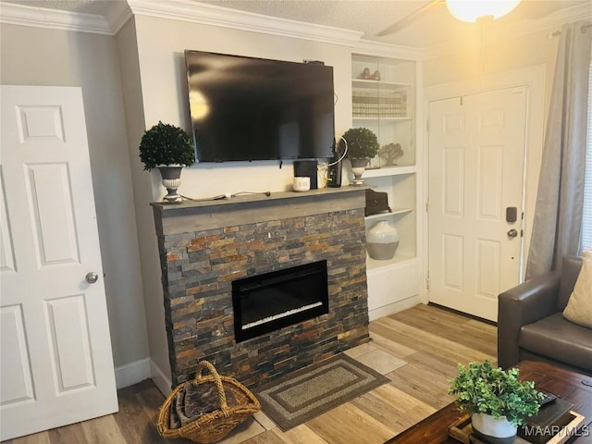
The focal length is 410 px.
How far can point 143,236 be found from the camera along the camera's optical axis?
283 cm

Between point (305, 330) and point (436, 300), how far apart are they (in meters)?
1.75

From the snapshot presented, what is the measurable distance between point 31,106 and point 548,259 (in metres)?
3.57

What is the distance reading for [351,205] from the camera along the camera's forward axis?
3258mm

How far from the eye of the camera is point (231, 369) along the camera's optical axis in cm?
273

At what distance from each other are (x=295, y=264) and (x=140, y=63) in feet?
5.38

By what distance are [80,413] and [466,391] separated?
7.63 ft

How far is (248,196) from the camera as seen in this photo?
2.71 meters

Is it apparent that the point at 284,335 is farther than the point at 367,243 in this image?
No

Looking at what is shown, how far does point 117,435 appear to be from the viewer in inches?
95.7

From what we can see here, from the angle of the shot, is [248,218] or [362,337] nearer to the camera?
[248,218]

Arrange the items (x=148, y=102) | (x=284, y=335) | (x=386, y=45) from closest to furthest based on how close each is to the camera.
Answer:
(x=148, y=102) → (x=284, y=335) → (x=386, y=45)

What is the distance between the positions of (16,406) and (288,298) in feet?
5.84

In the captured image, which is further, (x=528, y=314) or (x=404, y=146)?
(x=404, y=146)

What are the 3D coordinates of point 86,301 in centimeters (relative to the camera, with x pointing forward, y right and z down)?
(253, -129, 49)

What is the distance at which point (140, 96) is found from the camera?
2.48 m

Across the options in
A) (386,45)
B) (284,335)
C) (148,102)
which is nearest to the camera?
(148,102)

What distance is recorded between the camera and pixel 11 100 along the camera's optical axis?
7.39 ft

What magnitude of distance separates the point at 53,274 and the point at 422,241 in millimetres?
3234

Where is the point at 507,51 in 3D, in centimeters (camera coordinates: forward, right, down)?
(334, 172, -139)

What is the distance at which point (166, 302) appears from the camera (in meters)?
2.53

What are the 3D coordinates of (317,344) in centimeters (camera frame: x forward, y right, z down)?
(315, 17, 94)

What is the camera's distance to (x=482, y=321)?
377 cm
